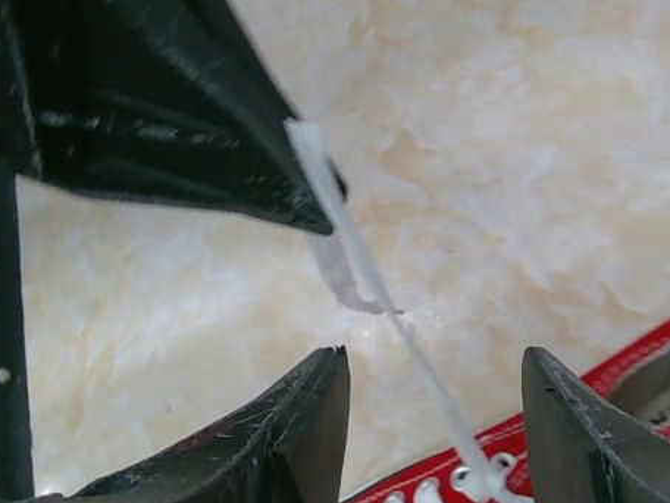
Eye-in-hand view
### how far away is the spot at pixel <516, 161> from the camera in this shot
About 34.0 cm

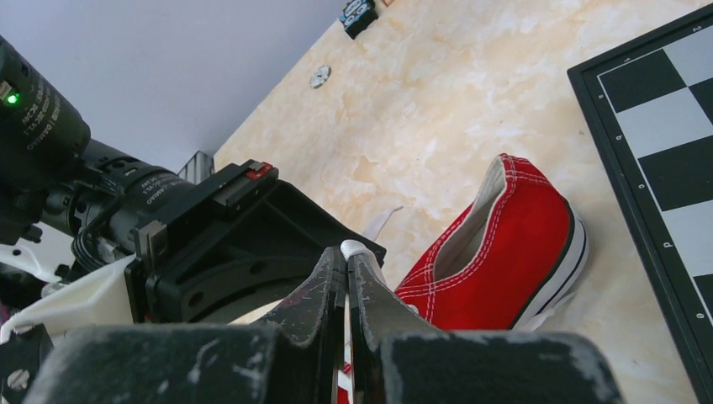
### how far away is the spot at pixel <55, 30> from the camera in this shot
About 53.9 cm

